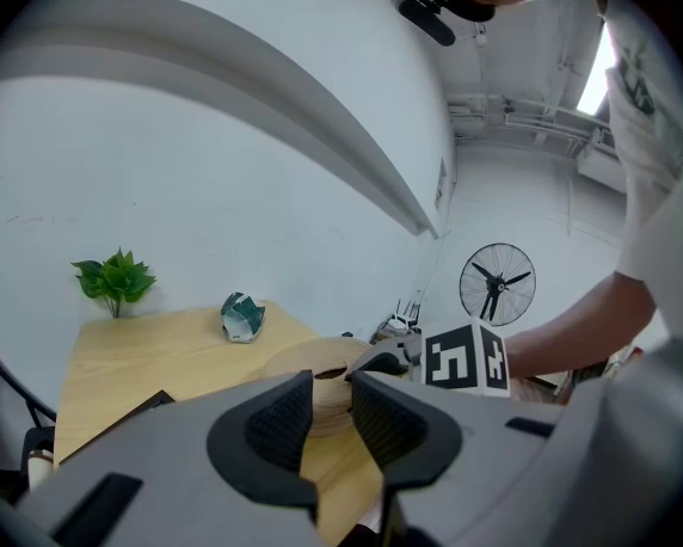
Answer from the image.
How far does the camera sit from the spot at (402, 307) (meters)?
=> about 2.296m
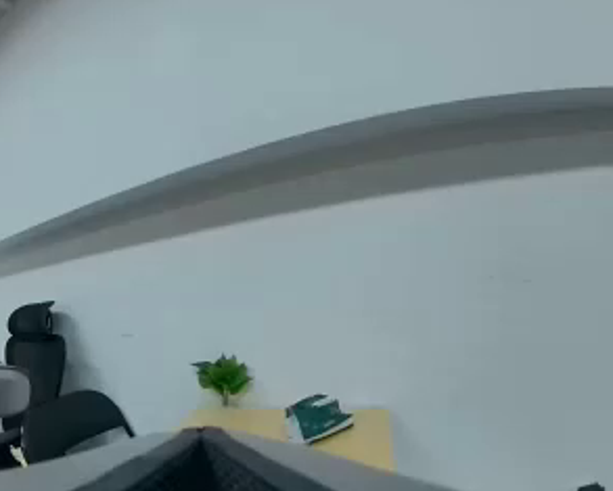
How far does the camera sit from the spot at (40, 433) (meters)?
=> about 0.678m
